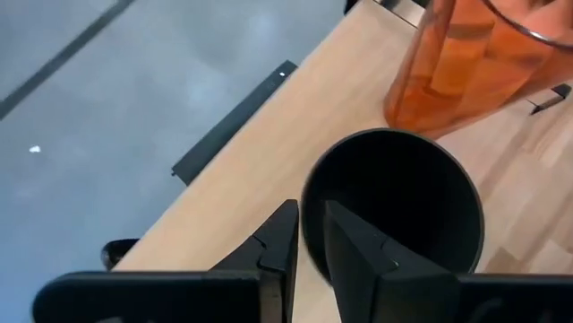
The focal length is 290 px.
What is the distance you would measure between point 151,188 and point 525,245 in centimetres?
121.0

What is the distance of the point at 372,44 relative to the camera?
292mm

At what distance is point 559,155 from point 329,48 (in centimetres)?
38.6

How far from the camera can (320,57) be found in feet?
0.943

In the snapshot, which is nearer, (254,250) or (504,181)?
(254,250)

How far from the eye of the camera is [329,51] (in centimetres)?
28.9

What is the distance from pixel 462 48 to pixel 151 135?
1297mm

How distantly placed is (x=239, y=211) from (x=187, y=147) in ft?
3.528

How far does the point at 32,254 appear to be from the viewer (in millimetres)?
1138

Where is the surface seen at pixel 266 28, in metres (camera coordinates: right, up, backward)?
(-0.107, 0.652, -1.390)

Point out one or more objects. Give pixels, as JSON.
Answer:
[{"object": "black cup", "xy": [393, 211]}]

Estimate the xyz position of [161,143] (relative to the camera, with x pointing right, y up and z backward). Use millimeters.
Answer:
(-549, 90, -1250)

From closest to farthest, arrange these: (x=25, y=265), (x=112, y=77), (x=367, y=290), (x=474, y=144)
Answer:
(x=367, y=290) < (x=474, y=144) < (x=25, y=265) < (x=112, y=77)

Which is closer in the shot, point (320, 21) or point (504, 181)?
point (504, 181)

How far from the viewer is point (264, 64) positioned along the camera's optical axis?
134.5 cm

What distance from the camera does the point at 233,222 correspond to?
0.817ft

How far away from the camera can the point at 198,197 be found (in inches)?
10.08

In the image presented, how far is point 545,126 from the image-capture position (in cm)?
42.6
